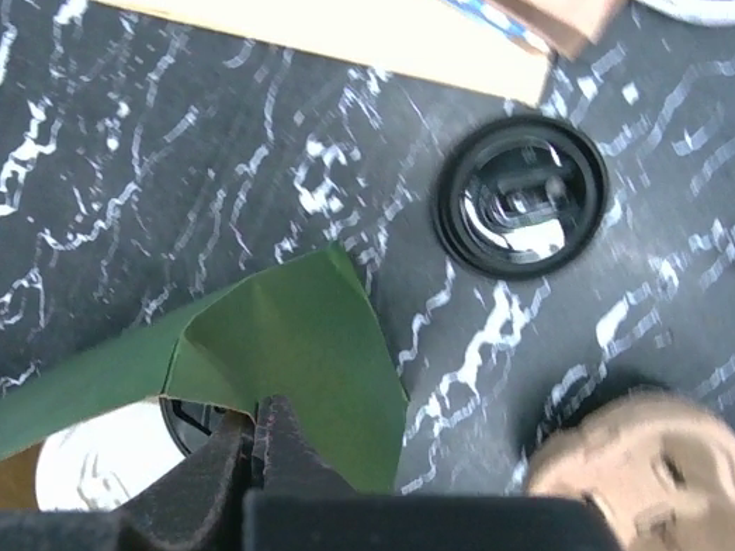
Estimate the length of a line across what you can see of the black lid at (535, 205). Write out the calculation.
Real size ~ 8.0 cm
Endpoints: (454, 156), (590, 238)
Apparent size = sqrt((590 - 454)**2 + (238 - 156)**2) = 159 px
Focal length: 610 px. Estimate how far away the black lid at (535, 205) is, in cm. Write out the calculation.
Distance = focal length * real size / apparent size = 610 * 8.0 / 159 = 30.7 cm
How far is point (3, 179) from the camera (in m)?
0.412
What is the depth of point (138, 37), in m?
0.366
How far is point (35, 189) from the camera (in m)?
0.407
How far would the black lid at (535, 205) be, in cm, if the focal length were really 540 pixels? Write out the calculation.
Distance = focal length * real size / apparent size = 540 * 8.0 / 159 = 27.2 cm
